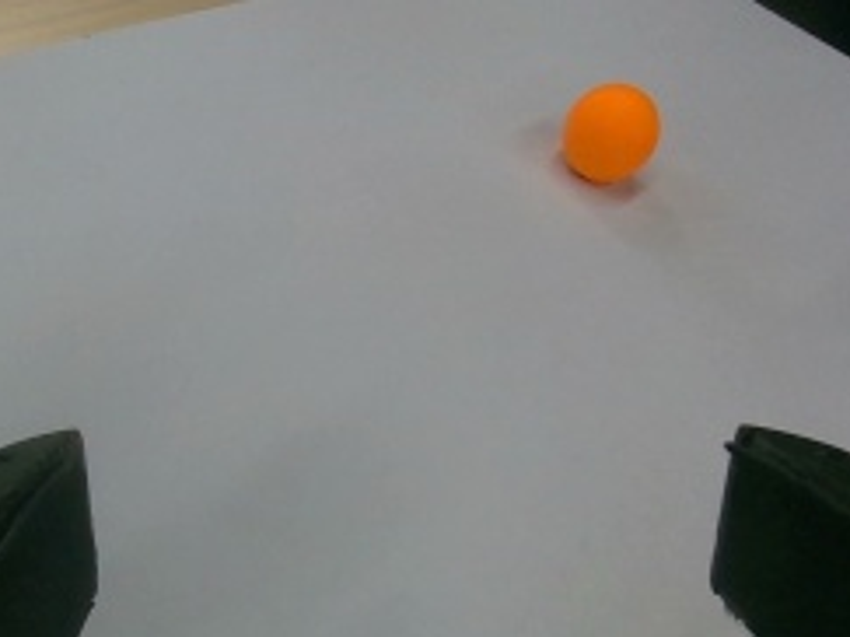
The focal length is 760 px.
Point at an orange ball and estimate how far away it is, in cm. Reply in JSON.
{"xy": [610, 141], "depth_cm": 31.5}
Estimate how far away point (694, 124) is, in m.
0.382
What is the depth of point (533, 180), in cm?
33.1
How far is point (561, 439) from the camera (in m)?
0.252
